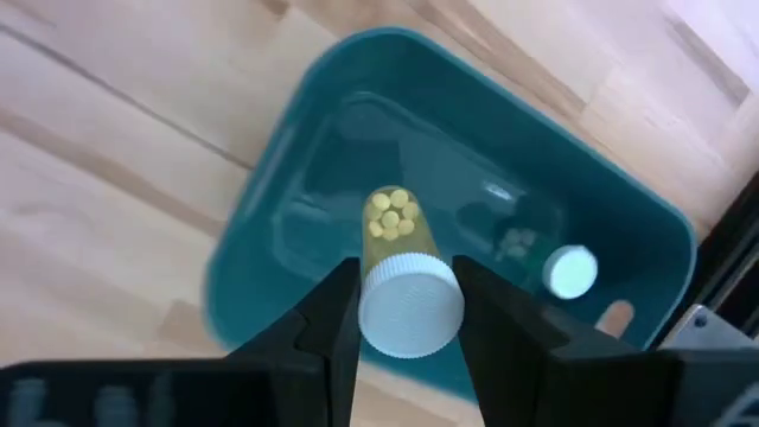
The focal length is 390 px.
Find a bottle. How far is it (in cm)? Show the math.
Pixel: (412, 297)
Edge pixels: (363, 272), (452, 272)
Span in pixels = 452 - 363 = 89 px
Physical span: about 2.2 cm
Distance = focal length * physical span / span in pixels = 390 * 2.2 / 89 = 9.6 cm
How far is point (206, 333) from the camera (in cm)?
24.5
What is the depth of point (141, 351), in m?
0.240
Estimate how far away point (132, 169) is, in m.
0.214
